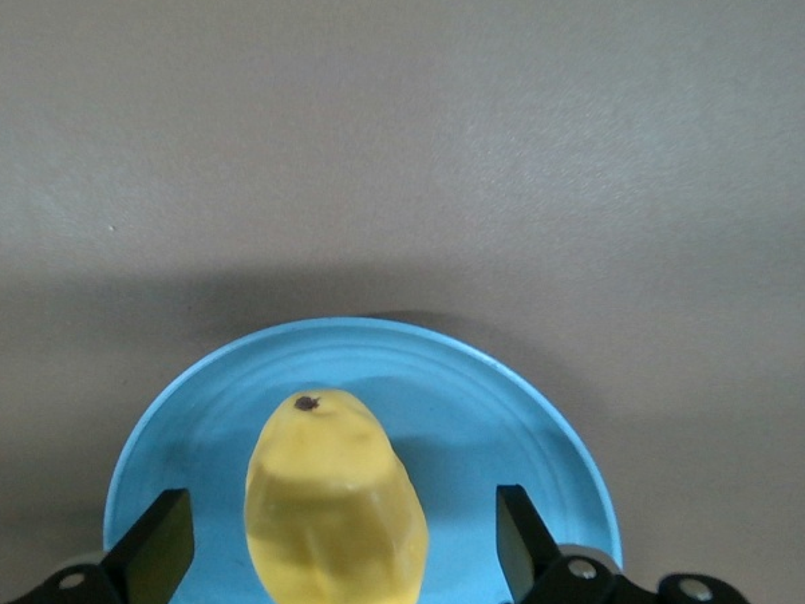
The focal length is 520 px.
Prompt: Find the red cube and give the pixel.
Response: This photo doesn't show any red cube.

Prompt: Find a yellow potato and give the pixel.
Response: column 336, row 520

